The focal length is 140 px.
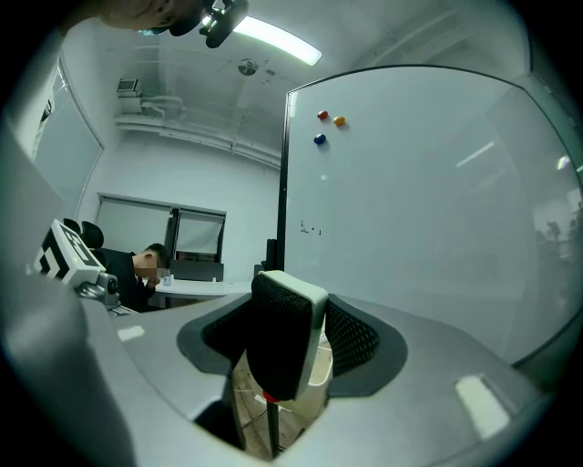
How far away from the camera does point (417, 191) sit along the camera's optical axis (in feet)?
0.598

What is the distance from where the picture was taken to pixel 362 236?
0.711 ft

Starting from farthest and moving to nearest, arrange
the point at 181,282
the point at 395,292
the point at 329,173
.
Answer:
the point at 181,282, the point at 329,173, the point at 395,292

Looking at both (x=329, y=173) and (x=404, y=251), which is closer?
(x=404, y=251)

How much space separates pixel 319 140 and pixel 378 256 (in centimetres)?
28.0

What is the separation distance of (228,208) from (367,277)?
6.999 ft

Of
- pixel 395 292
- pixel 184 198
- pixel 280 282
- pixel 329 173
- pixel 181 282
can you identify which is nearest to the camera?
pixel 280 282

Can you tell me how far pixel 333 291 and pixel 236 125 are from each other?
9.254ft

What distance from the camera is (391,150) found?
21.4 cm

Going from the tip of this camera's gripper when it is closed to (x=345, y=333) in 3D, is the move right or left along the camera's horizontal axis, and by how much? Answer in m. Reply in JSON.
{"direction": "right", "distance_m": 0.041}

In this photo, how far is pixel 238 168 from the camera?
2.089 m

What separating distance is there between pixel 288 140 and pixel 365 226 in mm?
304

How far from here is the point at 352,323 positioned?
6.7 centimetres

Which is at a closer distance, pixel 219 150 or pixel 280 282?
pixel 280 282

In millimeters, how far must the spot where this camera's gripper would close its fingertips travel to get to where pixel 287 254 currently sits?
171

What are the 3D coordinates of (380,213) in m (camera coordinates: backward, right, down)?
(-0.209, 0.149, -0.027)

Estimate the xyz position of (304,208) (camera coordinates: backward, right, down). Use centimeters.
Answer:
(-28.0, 2.6, -4.5)

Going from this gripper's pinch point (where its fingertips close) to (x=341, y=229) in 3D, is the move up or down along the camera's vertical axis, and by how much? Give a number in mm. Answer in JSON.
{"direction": "up", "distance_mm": 54}

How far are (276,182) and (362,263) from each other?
243.1 cm

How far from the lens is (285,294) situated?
89 millimetres

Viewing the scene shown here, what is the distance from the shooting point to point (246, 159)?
2.167 m

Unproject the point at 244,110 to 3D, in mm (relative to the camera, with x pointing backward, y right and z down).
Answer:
(-1797, -786, -1979)

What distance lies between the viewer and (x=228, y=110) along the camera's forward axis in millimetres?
1722

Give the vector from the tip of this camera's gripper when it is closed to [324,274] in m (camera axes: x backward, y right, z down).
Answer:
(-0.128, 0.065, 0.025)

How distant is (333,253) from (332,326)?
0.157 metres

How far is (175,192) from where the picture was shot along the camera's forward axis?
160.3cm

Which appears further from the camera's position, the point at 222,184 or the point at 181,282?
the point at 222,184
